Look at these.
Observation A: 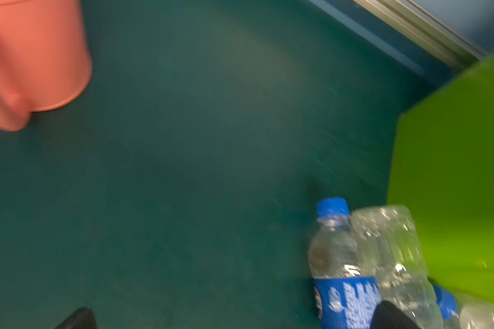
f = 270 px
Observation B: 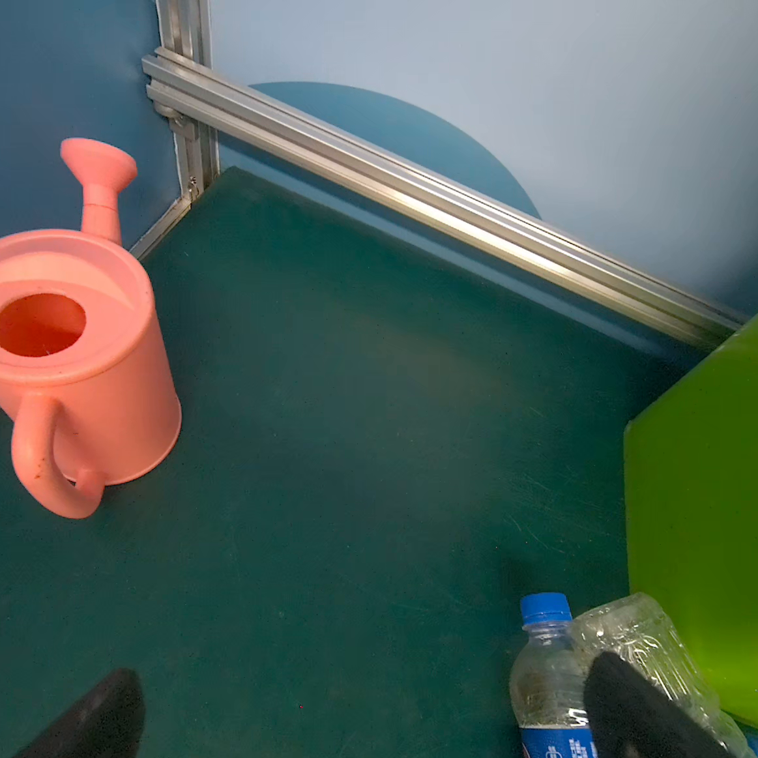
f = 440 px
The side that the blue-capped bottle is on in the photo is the right.
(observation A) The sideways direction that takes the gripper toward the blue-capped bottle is right.
